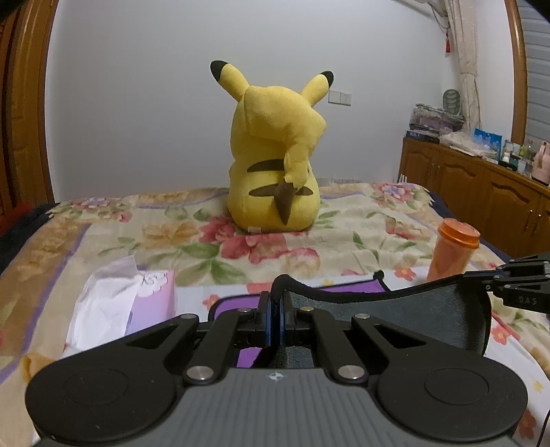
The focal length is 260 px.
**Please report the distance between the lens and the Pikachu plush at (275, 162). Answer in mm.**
About 567 mm

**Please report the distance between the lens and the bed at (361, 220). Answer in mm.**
About 722 mm

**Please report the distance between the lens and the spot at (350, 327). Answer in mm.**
About 91 mm

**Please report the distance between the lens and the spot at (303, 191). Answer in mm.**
About 596 mm

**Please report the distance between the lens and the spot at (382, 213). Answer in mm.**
About 794 mm

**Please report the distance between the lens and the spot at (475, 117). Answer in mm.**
About 1238 mm

